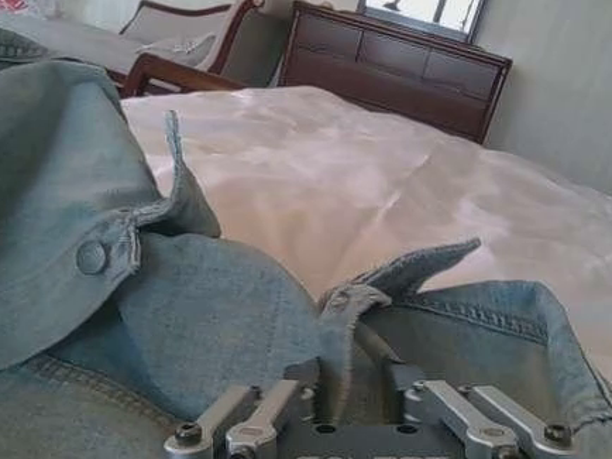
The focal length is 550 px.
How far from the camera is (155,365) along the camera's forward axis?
28.1 cm

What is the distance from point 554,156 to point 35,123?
331.2 centimetres

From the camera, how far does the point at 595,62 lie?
118.26 inches

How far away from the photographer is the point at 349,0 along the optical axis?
10.898 feet

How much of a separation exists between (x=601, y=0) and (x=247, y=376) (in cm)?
336.4

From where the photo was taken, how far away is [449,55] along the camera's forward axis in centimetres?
278.4

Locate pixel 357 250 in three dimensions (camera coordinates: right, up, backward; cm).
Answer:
(4.9, -2.0, -52.2)

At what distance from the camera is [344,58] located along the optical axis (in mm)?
2945

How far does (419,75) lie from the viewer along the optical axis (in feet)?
9.35

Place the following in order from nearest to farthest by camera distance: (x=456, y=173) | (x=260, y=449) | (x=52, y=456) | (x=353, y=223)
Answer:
(x=260, y=449) < (x=52, y=456) < (x=353, y=223) < (x=456, y=173)

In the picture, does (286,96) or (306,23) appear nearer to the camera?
(286,96)

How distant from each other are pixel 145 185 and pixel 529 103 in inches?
127.57

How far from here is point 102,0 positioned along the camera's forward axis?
12.480ft

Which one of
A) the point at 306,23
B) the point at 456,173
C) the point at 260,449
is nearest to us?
the point at 260,449

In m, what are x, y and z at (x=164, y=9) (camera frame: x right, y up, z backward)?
(-0.906, 1.410, -3.608)

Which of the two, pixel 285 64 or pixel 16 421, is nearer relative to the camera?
pixel 16 421

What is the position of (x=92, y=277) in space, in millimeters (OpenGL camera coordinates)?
(-105, -24, -274)

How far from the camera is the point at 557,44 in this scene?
9.973ft

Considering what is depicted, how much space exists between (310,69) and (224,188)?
261.1cm

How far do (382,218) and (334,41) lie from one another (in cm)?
253.9

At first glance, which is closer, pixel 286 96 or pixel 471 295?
pixel 471 295

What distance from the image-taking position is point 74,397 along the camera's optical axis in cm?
26.0

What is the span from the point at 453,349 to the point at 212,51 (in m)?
2.86
